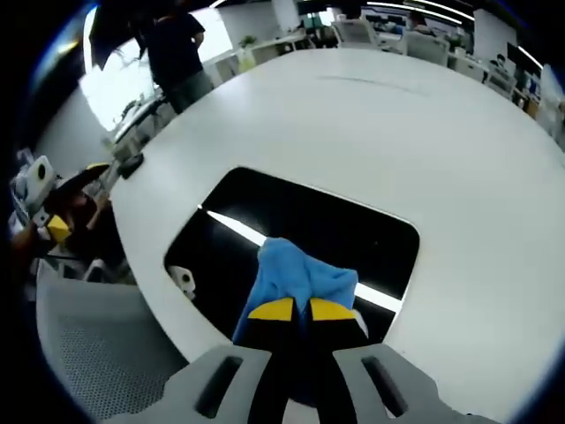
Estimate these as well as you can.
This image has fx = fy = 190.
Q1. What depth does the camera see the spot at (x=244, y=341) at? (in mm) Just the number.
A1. 63

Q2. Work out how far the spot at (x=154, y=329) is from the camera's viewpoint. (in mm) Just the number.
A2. 139

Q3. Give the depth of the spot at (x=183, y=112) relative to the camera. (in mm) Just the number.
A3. 529

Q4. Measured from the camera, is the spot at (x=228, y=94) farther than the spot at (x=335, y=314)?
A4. Yes

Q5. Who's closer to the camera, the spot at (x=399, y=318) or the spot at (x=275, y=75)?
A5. spot at (x=399, y=318)

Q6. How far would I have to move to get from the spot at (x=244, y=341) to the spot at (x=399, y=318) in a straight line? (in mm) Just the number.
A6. 112

